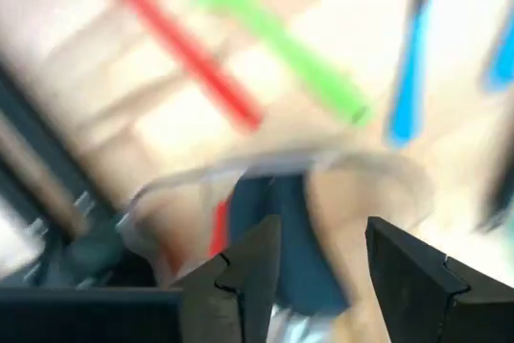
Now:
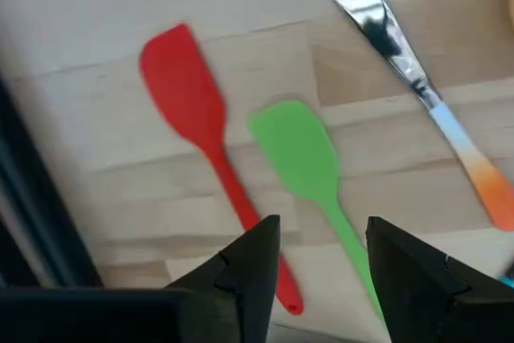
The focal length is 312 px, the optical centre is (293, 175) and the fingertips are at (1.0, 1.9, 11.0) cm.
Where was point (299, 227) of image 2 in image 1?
[226, 34]
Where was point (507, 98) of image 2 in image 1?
out of view
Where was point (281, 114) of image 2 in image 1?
out of view
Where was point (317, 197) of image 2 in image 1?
[229, 9]
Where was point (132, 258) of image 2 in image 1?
[105, 134]
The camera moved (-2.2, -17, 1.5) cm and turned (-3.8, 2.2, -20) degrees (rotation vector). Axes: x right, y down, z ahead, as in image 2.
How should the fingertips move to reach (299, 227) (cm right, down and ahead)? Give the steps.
Match in image 1: (226, 34)
Lens distortion: small
Corrected for the turn = (226, 34) rotated by (3.8, -2.2, 20) degrees = (269, -10)
Shift in y = -10 − 227 = -237 px
Pixels from centre = -10 − 175 = -185 px
Depth = (focal length × move down − pixels from centre × move ahead) / shift = (312 × (-17) − (-185) × 1.5) / (-237) = (-5304 − (-277.5)) / (-237) = -5026.5 / (-237) = 21.2 cm
Right of the camera = (x − centre x) × depth / focal length = (299 − 293) × 21.2 / 312 = 0.4 cm
Down from the camera = (y − centre y) × depth / focal length = (227 − 175) × 21.2 / 312 = 3.5 cm
Offset = (right, down, depth) − fingertips = (0.4, 3.5, 21.2) − (1.0, 1.9, 11.0) = (-0.6, 1.6, 10.2) cm
Between the fingers? no
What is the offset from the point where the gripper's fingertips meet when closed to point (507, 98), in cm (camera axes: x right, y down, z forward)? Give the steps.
Match in image 1: out of view, so can't triangulate
Depth ≈ 17.3 cm
Right of the camera ≈ 12.1 cm
Down from the camera ≈ -4.3 cm
Offset = (right, down, depth) − fingertips = (12.1, -4.3, 17.3) − (1.0, 1.9, 11.0) = (11.1, -6.2, 6.3) cm
Between the fingers? no
